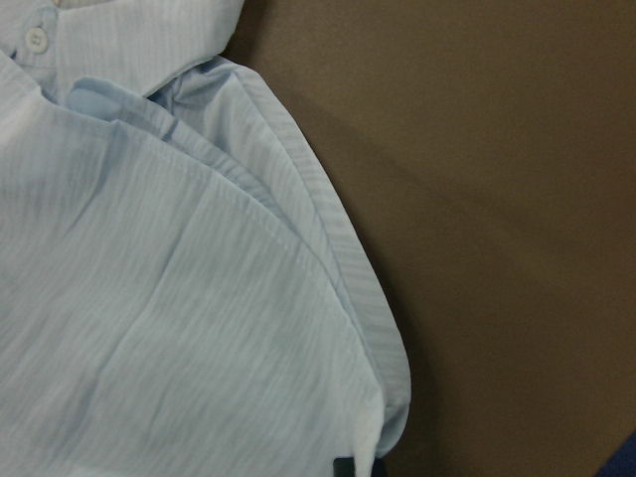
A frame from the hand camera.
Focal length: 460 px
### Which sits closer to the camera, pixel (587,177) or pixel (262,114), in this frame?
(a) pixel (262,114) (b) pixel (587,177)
(b) pixel (587,177)

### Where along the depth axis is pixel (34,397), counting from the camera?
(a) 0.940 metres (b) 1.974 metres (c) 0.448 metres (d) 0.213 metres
(d) 0.213 metres

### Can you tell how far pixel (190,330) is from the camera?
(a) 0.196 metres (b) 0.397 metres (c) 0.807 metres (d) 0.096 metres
(a) 0.196 metres

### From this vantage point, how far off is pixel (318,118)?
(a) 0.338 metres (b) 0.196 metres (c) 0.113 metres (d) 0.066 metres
(b) 0.196 metres

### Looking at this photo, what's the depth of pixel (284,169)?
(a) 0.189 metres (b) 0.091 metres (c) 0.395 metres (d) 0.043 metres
(a) 0.189 metres

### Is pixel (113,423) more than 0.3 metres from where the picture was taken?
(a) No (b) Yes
(a) No

